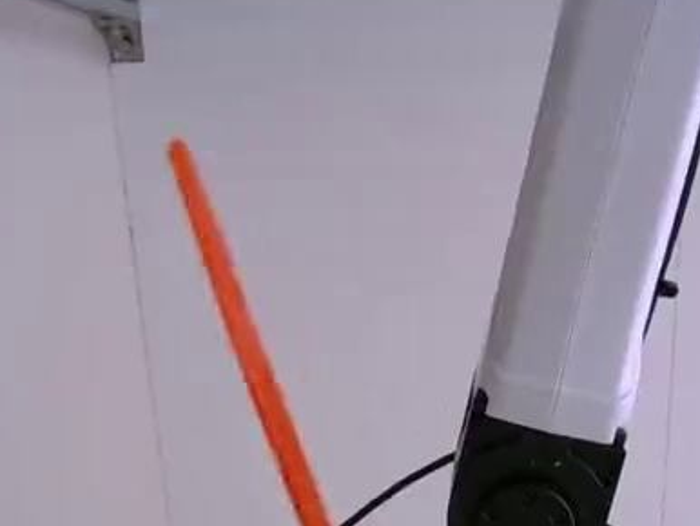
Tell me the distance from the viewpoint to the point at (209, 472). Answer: 85.6 cm from the camera.
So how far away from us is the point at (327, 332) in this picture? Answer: 79.8 cm from the camera.
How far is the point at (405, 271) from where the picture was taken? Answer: Around 76.9 cm.
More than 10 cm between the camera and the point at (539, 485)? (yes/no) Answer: Yes.
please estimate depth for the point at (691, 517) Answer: It's 75.4 cm away.
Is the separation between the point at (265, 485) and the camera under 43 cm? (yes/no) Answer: No.
